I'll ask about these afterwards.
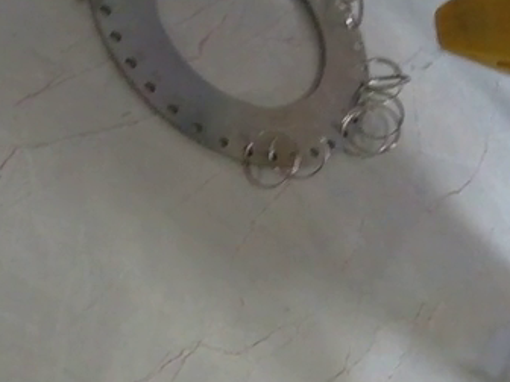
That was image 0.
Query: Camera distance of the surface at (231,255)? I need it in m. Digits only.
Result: 0.216
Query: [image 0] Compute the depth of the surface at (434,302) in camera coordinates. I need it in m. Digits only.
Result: 0.267
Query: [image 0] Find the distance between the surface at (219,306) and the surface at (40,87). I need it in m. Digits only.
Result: 0.096
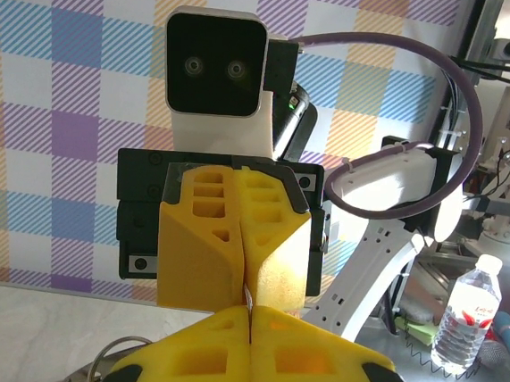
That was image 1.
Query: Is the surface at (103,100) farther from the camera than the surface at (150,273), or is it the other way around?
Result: surface at (103,100)
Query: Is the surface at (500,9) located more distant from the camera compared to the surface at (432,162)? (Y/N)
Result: Y
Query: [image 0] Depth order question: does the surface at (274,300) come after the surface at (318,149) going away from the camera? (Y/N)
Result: N
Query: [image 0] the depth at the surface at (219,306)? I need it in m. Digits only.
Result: 0.205
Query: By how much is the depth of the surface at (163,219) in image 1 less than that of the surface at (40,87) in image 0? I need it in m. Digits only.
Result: 0.093
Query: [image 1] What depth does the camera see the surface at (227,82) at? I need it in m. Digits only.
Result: 0.150
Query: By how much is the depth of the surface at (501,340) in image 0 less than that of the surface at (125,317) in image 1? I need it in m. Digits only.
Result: 0.356
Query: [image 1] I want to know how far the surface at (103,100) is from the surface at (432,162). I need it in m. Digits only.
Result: 0.561
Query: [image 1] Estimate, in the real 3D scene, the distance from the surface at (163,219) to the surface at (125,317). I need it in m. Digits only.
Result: 0.617
